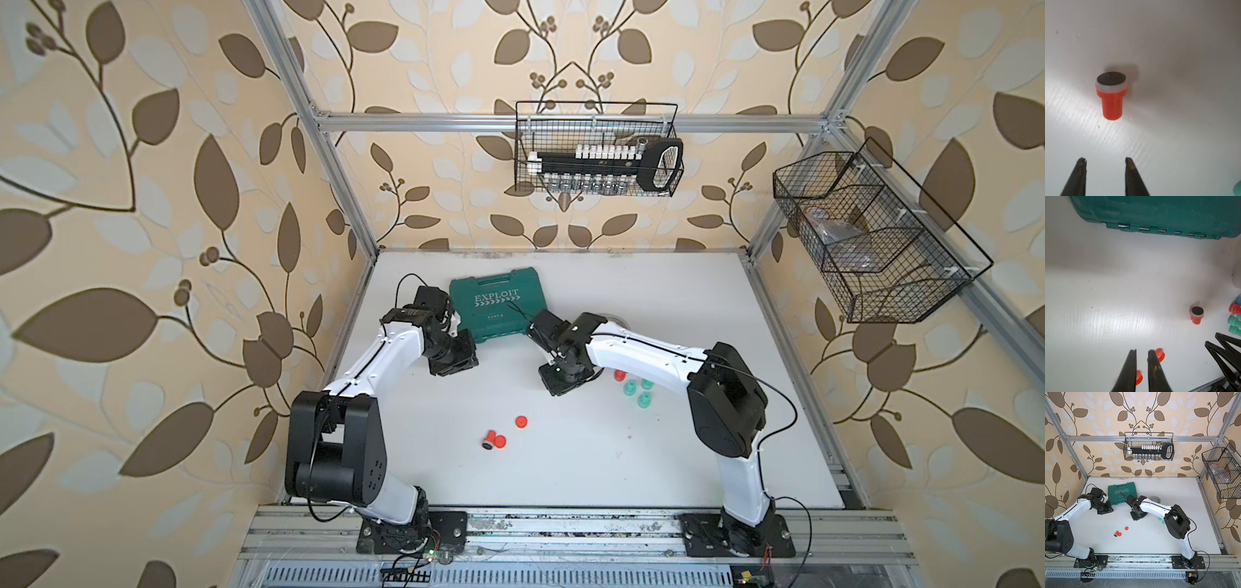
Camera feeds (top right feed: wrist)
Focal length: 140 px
which farther the point at (1131, 72) or the uncapped red stamp seen at (1111, 97) ... The point at (1131, 72)
the point at (1053, 110) range from camera ... 5 inches
depth of the point at (1067, 75) ... 4 inches
front-most of the point at (1068, 66), the point at (1101, 180) ... The point at (1068, 66)
the point at (1197, 152) distance to camera ... 7 inches
range to the point at (1233, 124) ... 7 inches
